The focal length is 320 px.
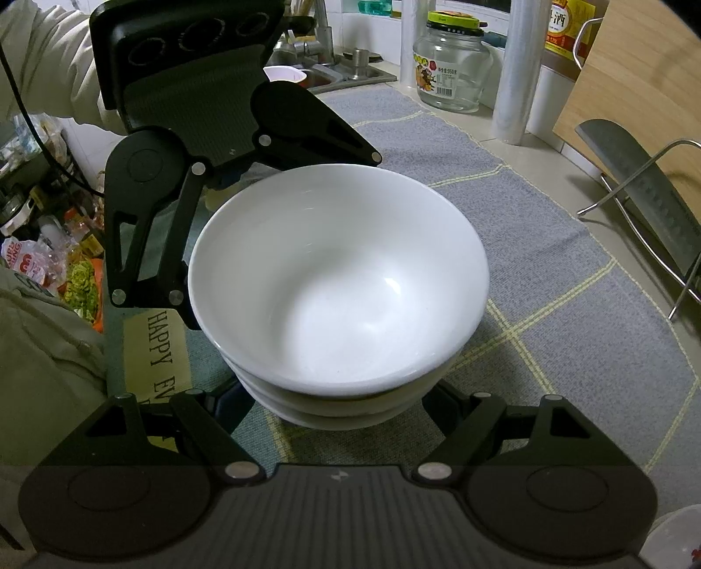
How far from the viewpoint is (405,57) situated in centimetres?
42.0

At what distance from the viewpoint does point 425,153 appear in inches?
12.16

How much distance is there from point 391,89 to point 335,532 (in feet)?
1.80

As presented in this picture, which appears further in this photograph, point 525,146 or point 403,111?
point 403,111

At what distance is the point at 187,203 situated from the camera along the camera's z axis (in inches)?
5.28

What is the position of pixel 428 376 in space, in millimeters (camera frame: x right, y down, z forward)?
(25, 21, 85)

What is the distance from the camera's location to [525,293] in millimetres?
208

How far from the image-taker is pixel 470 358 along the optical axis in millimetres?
183

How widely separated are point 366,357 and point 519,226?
20.4cm

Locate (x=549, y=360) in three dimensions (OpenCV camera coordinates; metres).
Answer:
(0.136, 0.040, 0.177)

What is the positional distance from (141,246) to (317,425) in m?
0.11

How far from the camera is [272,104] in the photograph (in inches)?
6.11

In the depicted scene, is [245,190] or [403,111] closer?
[245,190]

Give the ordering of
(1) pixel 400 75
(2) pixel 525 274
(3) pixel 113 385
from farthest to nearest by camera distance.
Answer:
(1) pixel 400 75, (2) pixel 525 274, (3) pixel 113 385

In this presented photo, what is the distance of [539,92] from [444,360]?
0.44 metres

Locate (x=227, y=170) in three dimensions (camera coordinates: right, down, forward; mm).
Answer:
(-55, -64, 146)

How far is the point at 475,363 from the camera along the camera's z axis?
0.594ft

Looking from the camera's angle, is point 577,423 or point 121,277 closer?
point 577,423

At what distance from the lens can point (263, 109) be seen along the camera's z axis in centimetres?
15.3

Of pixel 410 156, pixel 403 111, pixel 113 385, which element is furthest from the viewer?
pixel 403 111

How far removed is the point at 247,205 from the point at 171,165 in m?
0.05

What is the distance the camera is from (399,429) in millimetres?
162

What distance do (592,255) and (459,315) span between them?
227 mm
